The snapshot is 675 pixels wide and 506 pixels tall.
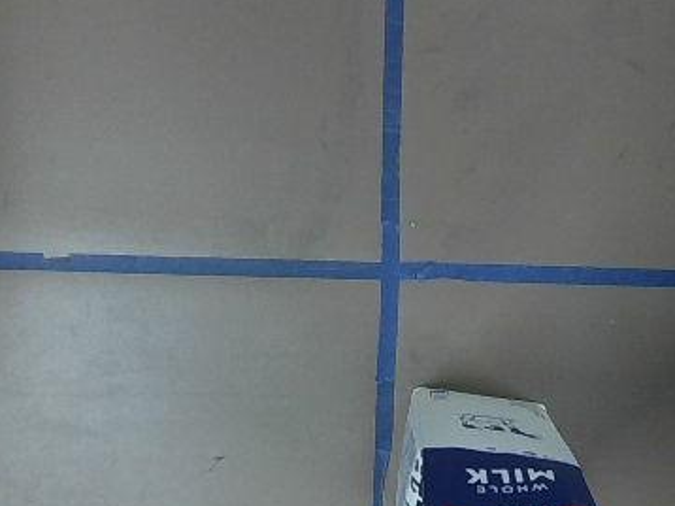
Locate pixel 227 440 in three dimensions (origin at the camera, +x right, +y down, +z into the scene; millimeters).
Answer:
(-62, 106, 499)

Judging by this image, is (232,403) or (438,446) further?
(232,403)

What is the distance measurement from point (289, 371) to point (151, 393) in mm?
78

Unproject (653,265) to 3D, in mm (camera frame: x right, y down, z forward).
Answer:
(173, 7, 469)

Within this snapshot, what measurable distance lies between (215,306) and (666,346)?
0.823 feet

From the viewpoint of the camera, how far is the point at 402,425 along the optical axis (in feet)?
1.61

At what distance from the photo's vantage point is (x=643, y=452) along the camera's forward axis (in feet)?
1.58

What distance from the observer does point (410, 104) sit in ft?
1.54

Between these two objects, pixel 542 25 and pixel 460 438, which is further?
pixel 542 25

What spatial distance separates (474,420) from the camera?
426 millimetres

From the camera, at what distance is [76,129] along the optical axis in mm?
485

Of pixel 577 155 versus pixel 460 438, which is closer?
pixel 460 438

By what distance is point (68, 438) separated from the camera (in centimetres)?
50.5

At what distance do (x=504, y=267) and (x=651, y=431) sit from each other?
126 millimetres

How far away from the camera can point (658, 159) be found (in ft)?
1.52

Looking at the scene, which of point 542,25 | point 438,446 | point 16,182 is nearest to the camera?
point 438,446

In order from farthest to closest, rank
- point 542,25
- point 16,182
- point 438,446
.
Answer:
1. point 16,182
2. point 542,25
3. point 438,446

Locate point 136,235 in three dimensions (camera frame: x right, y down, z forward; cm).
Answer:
(-10.9, -1.0, 48.9)

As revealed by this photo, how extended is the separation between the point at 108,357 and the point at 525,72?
0.908ft

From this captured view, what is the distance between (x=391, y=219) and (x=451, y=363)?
87mm

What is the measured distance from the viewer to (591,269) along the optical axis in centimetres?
47.2

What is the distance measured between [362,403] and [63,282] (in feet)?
0.58

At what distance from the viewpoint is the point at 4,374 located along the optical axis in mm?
504
